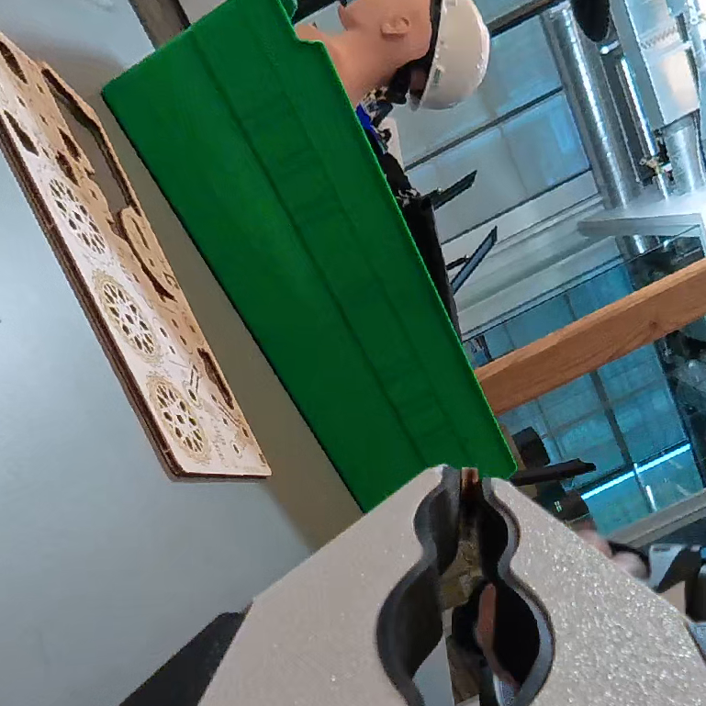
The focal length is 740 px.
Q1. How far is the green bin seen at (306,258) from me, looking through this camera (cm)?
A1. 42.4 centimeters

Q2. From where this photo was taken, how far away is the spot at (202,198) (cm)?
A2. 42.0 centimeters

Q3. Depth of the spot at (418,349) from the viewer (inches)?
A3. 17.1 inches

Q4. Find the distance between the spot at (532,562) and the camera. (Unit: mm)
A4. 99 millimeters

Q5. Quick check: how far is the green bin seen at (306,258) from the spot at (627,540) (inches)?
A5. 155.5 inches

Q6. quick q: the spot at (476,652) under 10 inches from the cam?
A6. no

